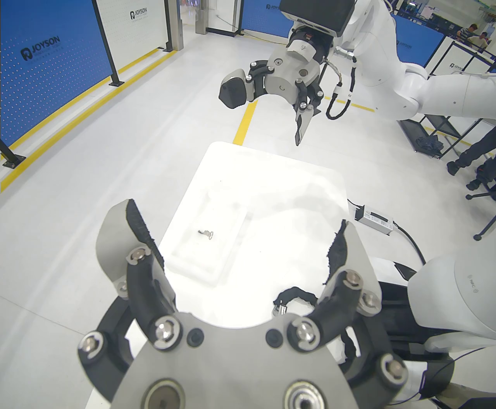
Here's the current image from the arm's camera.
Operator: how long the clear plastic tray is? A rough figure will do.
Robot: 26cm
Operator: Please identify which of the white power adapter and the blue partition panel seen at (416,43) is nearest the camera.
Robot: the white power adapter
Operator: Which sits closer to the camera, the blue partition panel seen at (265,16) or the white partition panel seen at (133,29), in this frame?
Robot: the white partition panel
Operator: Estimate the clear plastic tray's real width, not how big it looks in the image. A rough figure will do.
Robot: 15cm
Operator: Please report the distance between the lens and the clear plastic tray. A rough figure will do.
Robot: 52cm
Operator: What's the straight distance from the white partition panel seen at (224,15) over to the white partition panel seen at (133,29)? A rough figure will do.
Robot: 249cm
